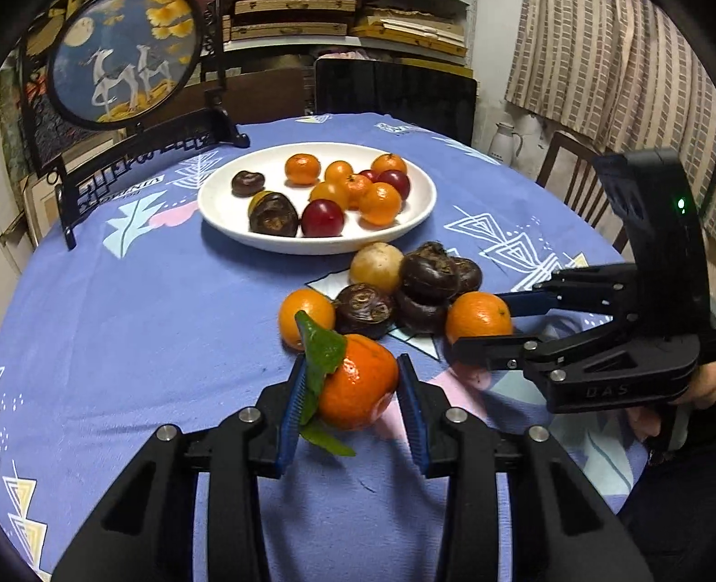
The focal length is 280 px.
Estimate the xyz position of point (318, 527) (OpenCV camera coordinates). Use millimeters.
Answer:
(-19, 115, 99)

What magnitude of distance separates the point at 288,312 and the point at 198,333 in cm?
7.6

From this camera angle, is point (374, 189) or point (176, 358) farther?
point (374, 189)

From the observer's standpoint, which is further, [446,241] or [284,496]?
[446,241]

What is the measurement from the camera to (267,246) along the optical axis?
0.20 meters

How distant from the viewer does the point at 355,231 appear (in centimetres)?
25.8

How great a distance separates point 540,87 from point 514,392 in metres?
1.60

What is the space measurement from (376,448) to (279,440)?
83mm

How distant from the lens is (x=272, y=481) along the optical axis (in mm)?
115

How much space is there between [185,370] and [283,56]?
1395 mm

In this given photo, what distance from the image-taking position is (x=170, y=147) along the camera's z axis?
0.39m

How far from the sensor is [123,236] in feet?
0.82

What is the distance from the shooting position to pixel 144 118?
1.009 feet

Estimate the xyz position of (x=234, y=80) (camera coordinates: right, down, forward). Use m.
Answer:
(-0.522, -0.905, 0.858)

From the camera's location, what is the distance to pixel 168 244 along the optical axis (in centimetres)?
24.4

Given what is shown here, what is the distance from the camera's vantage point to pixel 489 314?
15.5 cm

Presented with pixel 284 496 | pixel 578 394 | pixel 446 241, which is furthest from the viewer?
pixel 446 241

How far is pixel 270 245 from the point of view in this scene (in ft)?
0.66

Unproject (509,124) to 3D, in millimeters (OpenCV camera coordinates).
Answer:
(814, -892, 1147)

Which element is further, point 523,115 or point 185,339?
point 523,115

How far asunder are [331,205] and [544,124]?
5.137ft

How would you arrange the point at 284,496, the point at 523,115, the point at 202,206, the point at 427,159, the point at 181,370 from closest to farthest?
the point at 284,496, the point at 181,370, the point at 202,206, the point at 427,159, the point at 523,115

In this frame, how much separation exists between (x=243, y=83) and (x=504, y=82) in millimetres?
1396
